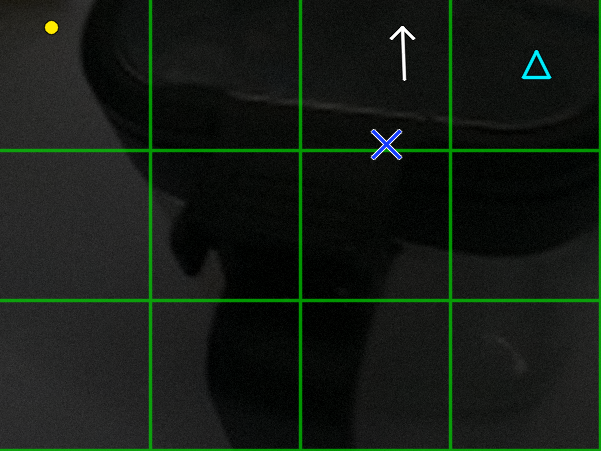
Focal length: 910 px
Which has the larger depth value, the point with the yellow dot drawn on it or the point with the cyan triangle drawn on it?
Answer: the point with the yellow dot drawn on it
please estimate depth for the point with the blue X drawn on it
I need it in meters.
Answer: 0.104 meters
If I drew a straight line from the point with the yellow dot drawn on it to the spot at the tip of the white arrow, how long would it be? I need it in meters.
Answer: 0.155 meters
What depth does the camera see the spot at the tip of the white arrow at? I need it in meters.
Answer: 0.115 meters
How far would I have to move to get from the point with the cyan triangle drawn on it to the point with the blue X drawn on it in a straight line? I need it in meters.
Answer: 0.021 meters
